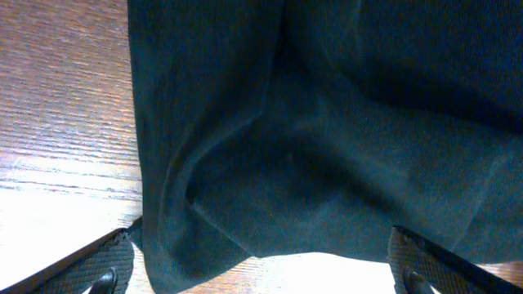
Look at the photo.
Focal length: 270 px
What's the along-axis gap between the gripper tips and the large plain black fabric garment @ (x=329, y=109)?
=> 5.8 centimetres
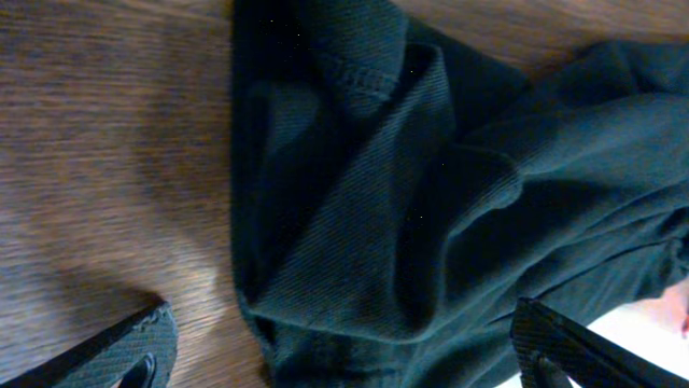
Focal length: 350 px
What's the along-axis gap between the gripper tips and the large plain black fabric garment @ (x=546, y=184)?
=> 8.4 centimetres
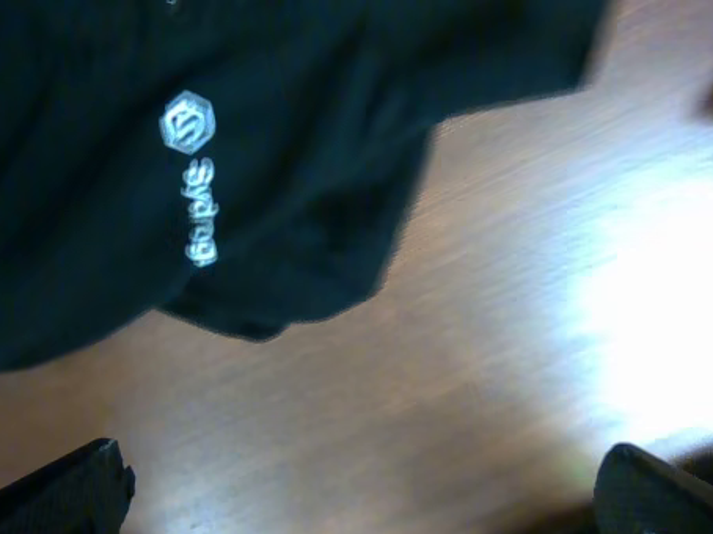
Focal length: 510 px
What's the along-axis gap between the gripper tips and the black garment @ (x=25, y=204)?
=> 18.0 centimetres
